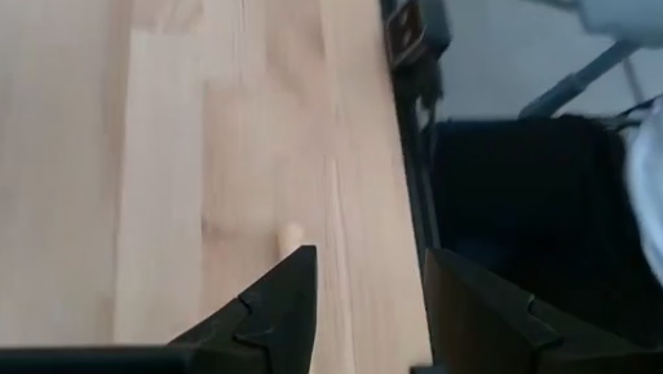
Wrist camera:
(1) Taking 23 inches as the threshold, is the spot at (x=142, y=84) beyond it from the camera? Yes or no?
Solution: no
(2) How long would a straight line from the spot at (x=269, y=56) to the spot at (x=4, y=82) be? No need to be exact. Tell me briefly.
Solution: My estimate is 7 inches.
(3) camera to the spot at (x=284, y=93) distance pls
No need to be exact. Tell me briefly.
Solution: I'd say 12 inches.
(4) The spot at (x=315, y=108) vs the spot at (x=91, y=174), which is nearer the lens? Tell me briefly.
Solution: Looks like the spot at (x=91, y=174).
(5) From where the camera sits, does the spot at (x=4, y=82) lie nearer than the spot at (x=269, y=56)? Yes or no?
Solution: yes
(6) The spot at (x=275, y=93) — depth? No need to be exact. Tell me briefly.
Solution: 12 inches or so.
